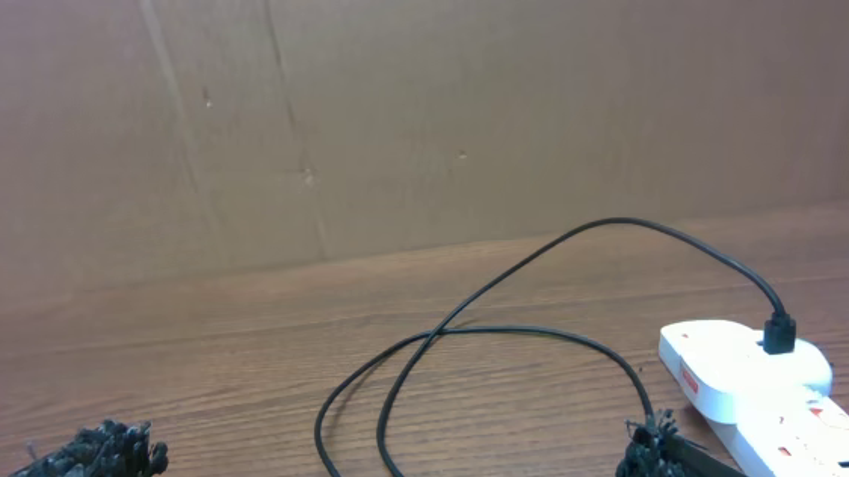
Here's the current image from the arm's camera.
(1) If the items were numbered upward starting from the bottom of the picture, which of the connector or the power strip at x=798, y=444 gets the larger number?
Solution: The connector
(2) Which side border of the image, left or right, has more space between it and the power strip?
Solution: Left
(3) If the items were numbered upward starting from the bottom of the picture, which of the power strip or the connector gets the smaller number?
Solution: The power strip
